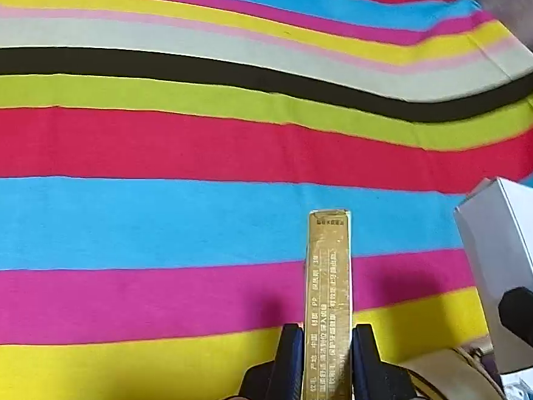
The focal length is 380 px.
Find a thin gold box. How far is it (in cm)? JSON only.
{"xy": [326, 313], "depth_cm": 12.1}
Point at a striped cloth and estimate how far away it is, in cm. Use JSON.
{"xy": [148, 156], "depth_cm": 23.7}
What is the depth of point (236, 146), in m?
0.282
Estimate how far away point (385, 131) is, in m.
0.398
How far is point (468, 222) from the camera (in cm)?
17.2
